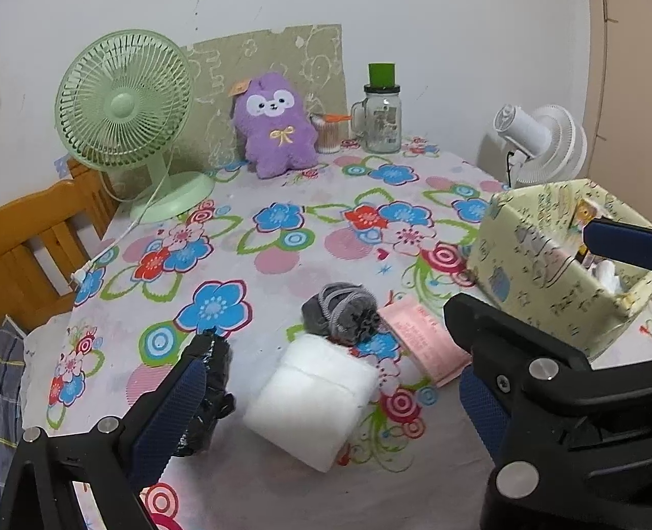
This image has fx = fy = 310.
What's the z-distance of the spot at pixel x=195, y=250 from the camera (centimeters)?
40.0 cm
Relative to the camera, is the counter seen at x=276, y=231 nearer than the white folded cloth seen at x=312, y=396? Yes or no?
No
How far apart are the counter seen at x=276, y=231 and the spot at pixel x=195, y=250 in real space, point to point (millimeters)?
115 mm
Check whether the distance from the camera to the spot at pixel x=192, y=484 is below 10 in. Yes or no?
Yes
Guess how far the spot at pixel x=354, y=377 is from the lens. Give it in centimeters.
21.6 cm
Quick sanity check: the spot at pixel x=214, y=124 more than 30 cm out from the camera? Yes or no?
Yes
